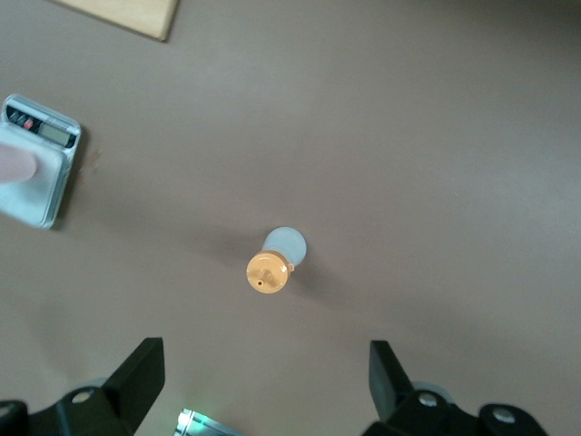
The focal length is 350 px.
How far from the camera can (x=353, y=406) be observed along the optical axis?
0.622 meters

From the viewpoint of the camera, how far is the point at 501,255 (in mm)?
553

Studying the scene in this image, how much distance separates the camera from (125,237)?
0.633 meters

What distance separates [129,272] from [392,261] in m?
0.469

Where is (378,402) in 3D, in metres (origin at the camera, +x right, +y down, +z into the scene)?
(0.032, 0.069, 0.131)

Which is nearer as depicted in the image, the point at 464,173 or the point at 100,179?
the point at 464,173

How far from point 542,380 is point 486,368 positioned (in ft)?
0.291

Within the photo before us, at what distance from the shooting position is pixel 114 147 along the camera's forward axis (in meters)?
0.612

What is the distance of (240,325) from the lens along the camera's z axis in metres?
0.628

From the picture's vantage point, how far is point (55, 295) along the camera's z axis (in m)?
0.669

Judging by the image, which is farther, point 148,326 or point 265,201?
point 148,326

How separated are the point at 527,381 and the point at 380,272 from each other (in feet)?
0.990

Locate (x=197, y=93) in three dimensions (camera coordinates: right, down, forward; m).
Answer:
(-0.158, -0.210, 0.580)

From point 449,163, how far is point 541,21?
0.759 feet

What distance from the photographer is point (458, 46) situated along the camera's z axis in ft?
1.704

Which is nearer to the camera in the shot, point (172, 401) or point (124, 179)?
point (124, 179)

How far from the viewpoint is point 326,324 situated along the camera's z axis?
60.7 centimetres

